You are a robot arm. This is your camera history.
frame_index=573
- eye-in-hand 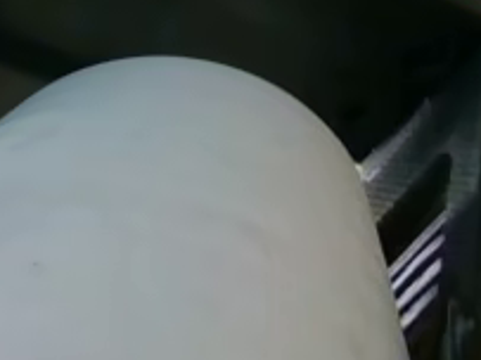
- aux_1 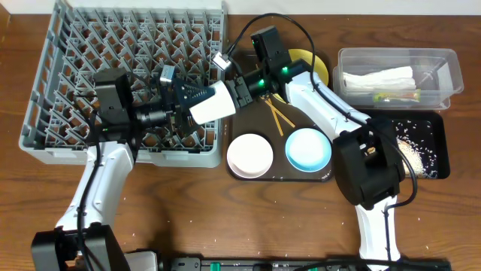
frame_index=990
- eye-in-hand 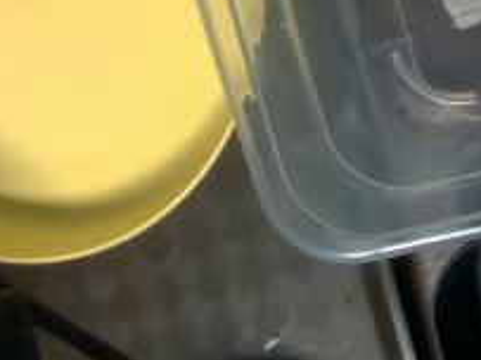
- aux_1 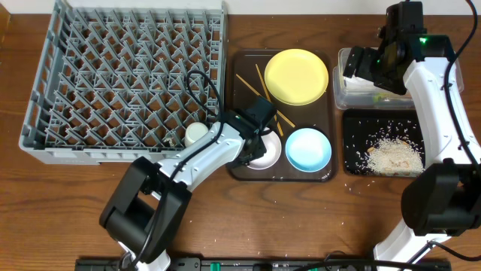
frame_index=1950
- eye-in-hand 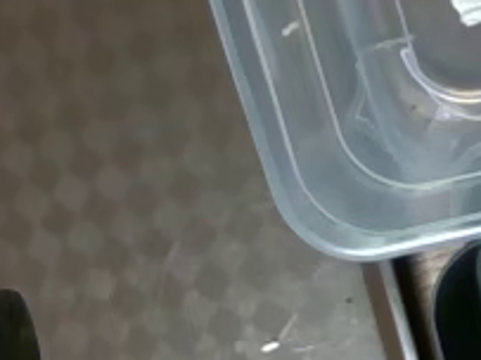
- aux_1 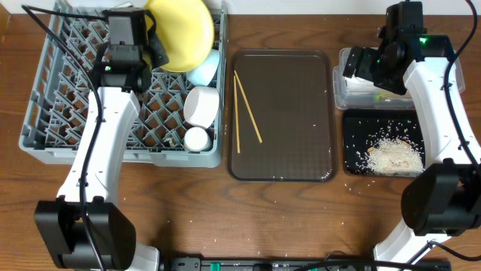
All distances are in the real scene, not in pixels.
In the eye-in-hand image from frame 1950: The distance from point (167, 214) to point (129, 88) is 0.048 meters.
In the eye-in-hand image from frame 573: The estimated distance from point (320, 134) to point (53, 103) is 0.034 meters.
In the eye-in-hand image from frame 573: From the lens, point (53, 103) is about 0.099 meters away.
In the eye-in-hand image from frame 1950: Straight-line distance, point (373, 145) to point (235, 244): 0.069 meters.
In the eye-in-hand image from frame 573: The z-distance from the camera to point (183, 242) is 0.072 meters.
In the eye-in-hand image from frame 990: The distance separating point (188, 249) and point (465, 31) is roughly 0.127 meters.
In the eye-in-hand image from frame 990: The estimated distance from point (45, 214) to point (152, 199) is 0.047 meters.
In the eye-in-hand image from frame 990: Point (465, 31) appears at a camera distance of 0.236 meters.
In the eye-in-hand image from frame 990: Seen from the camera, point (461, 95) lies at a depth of 0.242 meters.
